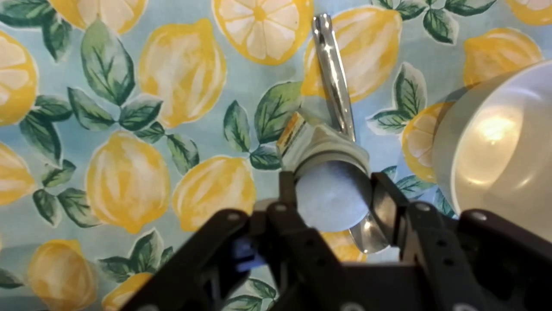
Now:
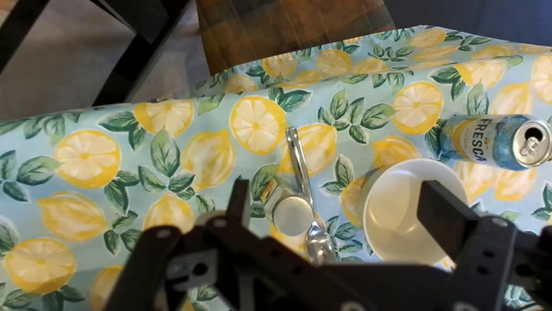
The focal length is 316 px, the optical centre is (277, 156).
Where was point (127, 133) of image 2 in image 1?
[39, 30]
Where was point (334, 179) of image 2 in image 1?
[393, 105]
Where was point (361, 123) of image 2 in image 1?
[447, 5]
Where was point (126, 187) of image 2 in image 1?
[54, 123]
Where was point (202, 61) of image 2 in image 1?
out of view
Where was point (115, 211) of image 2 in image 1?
[43, 161]
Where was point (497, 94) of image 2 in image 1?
out of view
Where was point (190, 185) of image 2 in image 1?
[156, 119]
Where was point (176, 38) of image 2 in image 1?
out of view
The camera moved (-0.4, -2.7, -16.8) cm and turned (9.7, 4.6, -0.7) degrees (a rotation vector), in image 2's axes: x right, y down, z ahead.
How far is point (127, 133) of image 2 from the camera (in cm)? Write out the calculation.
In image 1: (39, 30)
Lens distortion: small
Without the rotation = (39, 30) rotated by (-9.7, -4.6, 0.7) degrees = (12, 80)
Parallax in x = 12 − 127 = -115 px
Pixels from centre = 12 − 277 = -265 px
Depth = (focal length × move right − pixels from centre × move ahead) / parallax = (316 × (-0.4) − (-265) × (-16.8)) / (-115) = (-126.4 − 4452) / (-115) = -4578.4 / (-115) = 39.8 cm
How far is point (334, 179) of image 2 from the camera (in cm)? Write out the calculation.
In image 1: (393, 105)
Lens distortion: small
Without the rotation = (393, 105) rotated by (-9.7, -4.6, 0.7) degrees = (364, 161)
Parallax in x = 364 − 334 = 30 px
Pixels from centre = 364 − 277 = 87 px
Depth = (focal length × move right − pixels from centre × move ahead) / parallax = (316 × (-0.4) − 87 × (-16.8)) / 30 = (-126.4 − (-1461.6)) / 30 = 1335.2 / 30 = 44.5 cm
